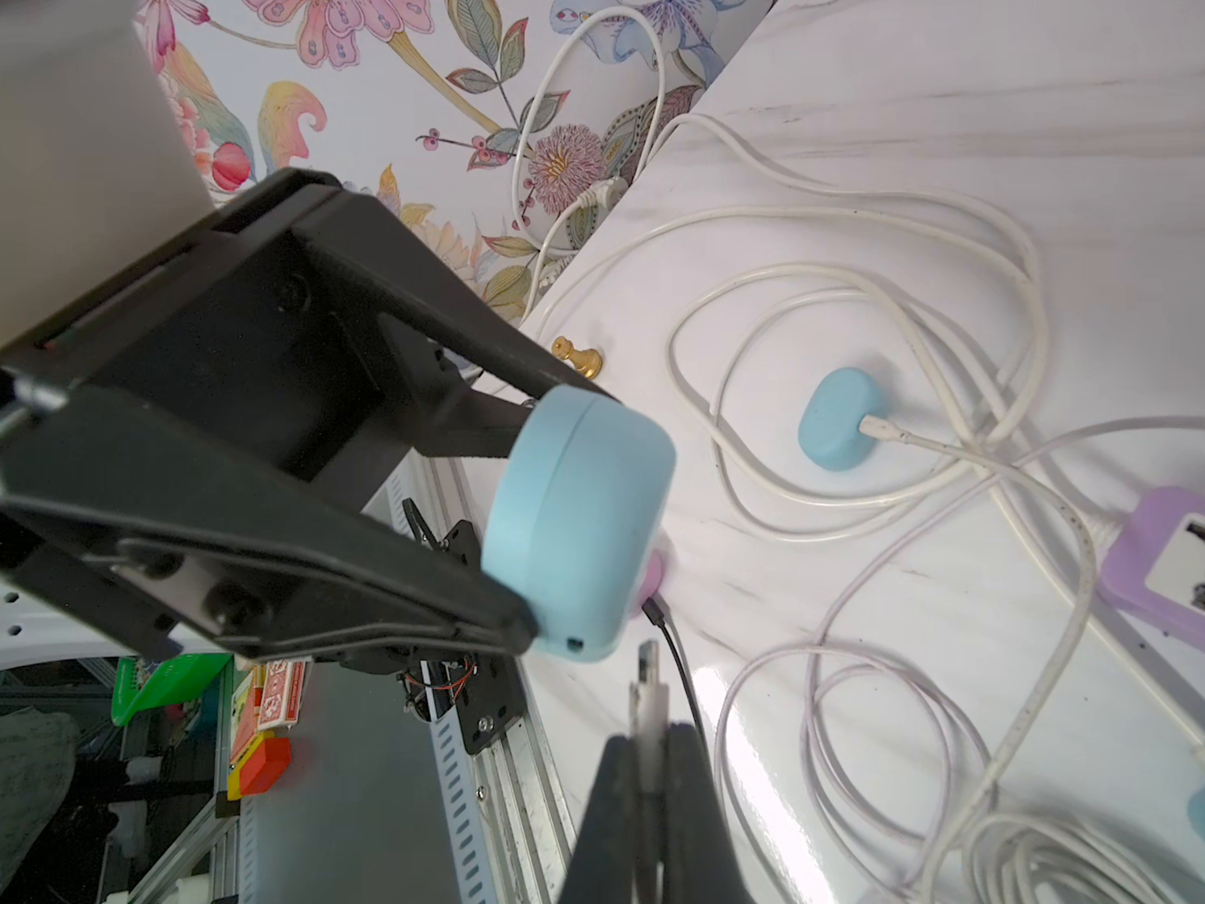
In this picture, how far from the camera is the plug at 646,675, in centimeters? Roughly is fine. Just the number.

10

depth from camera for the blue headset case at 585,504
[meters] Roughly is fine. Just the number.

0.08

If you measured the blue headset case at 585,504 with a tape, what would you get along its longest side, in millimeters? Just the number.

41

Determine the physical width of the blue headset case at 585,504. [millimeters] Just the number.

25

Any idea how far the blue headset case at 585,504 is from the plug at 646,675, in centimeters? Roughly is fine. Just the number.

3

